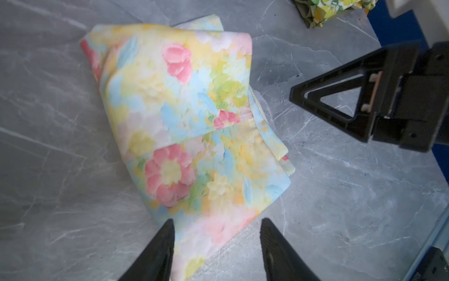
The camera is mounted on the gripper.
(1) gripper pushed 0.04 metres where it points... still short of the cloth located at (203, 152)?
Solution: yep
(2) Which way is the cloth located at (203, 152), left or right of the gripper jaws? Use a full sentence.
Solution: In this image, the cloth located at (203, 152) sits on the gripper's left.
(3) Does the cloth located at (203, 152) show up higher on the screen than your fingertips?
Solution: Yep.
